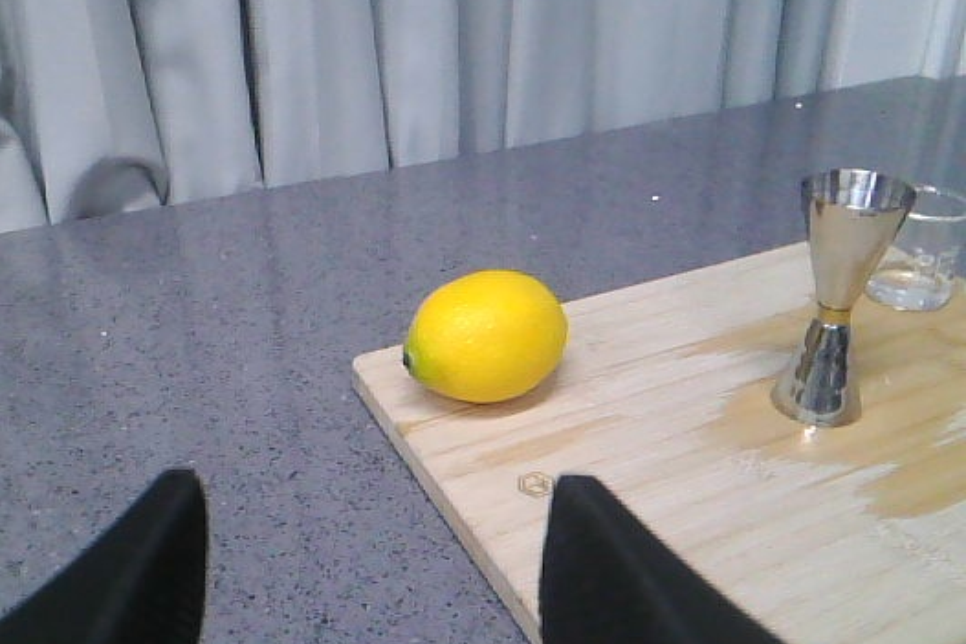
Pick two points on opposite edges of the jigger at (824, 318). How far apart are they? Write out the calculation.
True size ≈ 12.2 cm
Endpoints: (799, 419), (863, 170)
Apparent size = √((863 − 799)² + (419 − 170)²) = 257 px
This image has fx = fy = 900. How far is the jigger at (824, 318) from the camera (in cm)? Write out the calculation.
Depth = focal length × true size ÷ apparent size = 900 × 12.2 ÷ 257 = 42.7 cm
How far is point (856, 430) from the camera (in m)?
0.43
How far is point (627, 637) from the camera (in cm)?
8.7
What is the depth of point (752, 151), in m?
0.83
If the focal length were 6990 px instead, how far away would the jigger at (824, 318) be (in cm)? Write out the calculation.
Depth = focal length × true size ÷ apparent size = 6990 × 12.2 ÷ 257 = 331.8 cm
